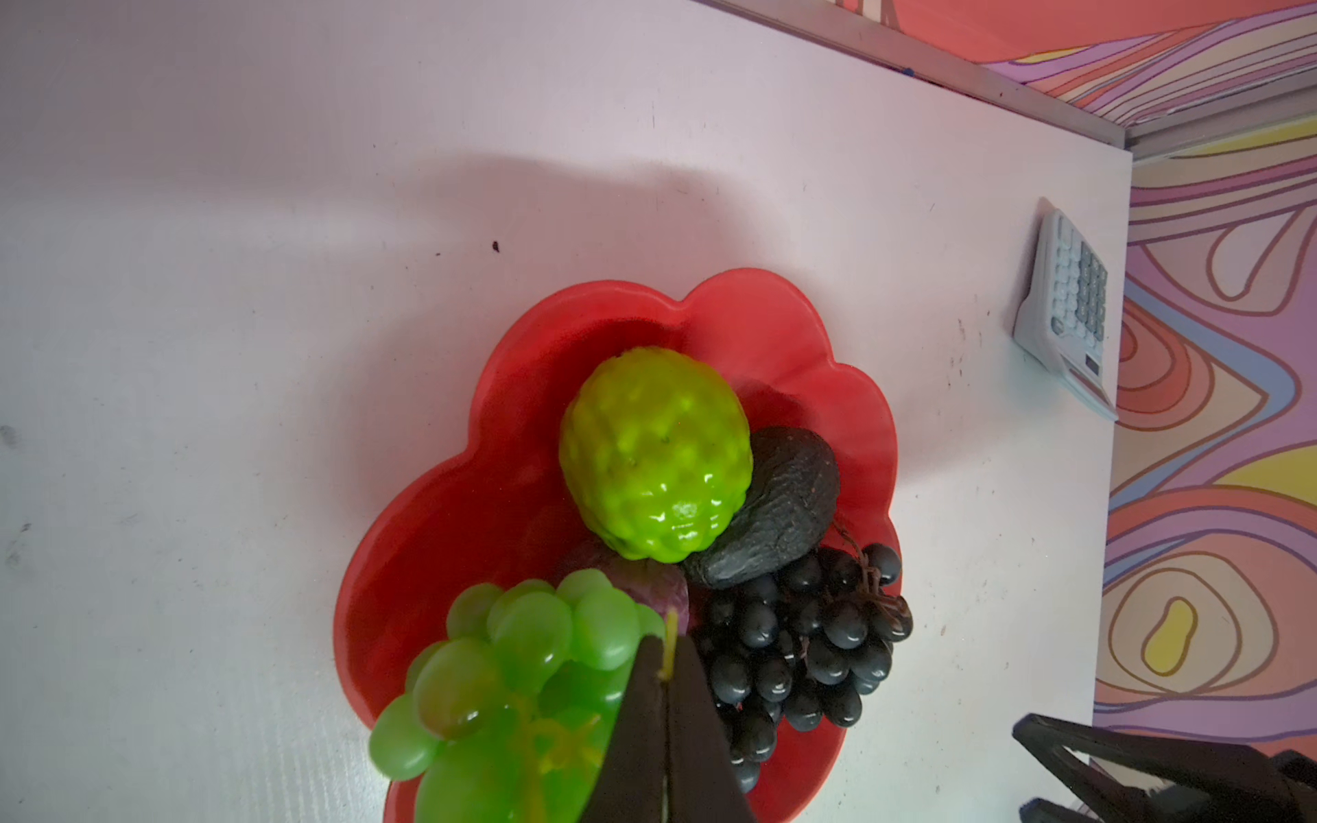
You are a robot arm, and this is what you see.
If the photo were mistakenly rotated 180 degrees and then flipped left-to-right, which side of centre would the red flower-shaped fruit bowl at (413, 558) be on, right or left?
[1] left [2] right
[1]

Suppose a camera move to centre the red flower-shaped fruit bowl at (413, 558) is too small. Which side of centre will the red flower-shaped fruit bowl at (413, 558) still be on, right or left?
[1] left [2] right
[1]

